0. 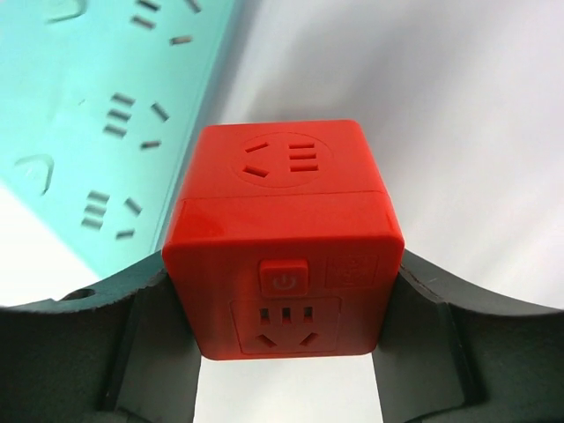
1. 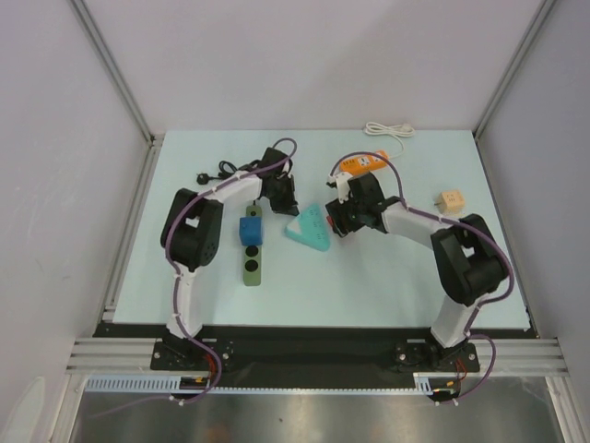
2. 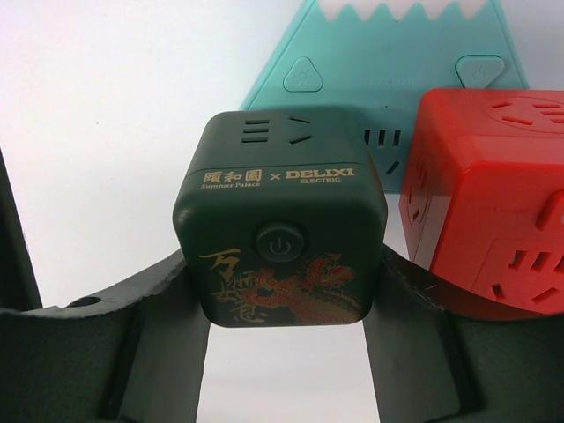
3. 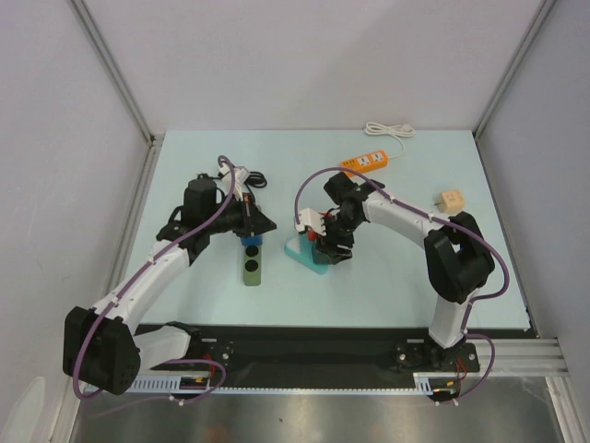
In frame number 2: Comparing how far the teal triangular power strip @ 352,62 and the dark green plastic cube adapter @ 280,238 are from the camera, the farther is the teal triangular power strip.
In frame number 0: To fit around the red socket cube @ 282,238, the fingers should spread 0.058 metres.
